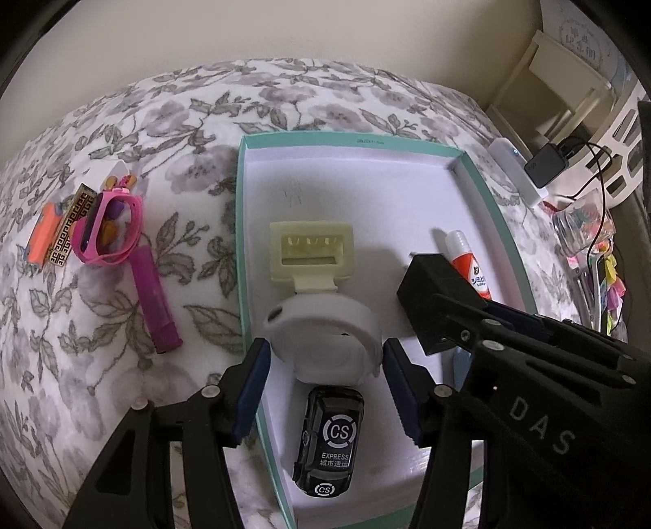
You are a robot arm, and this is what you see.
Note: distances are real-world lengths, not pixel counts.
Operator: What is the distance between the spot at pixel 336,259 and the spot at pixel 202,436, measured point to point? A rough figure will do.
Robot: Looks like 12 cm.
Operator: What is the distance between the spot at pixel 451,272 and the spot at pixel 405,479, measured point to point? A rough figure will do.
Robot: Looks like 15 cm.
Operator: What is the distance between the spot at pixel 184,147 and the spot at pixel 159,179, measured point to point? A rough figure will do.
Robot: Looks like 5 cm.
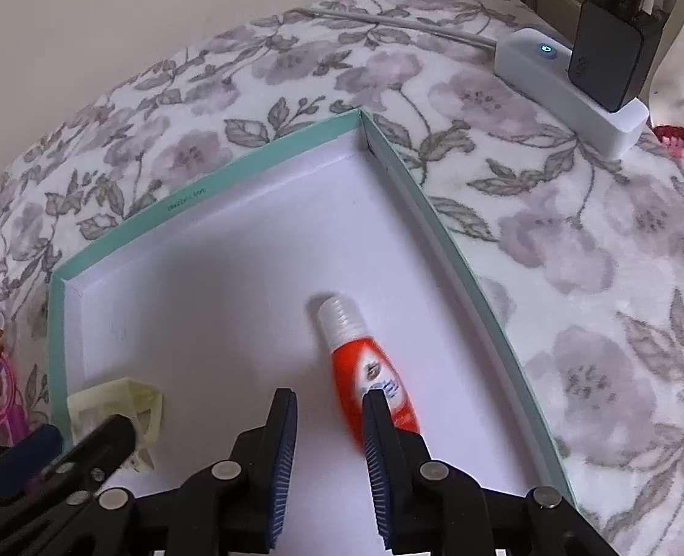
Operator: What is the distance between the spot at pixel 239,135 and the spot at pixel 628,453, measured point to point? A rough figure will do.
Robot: Looks like 31 cm.
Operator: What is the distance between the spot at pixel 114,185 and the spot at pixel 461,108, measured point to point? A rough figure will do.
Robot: Looks like 28 cm.
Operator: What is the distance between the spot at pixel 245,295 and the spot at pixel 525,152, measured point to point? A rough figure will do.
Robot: Looks like 19 cm.
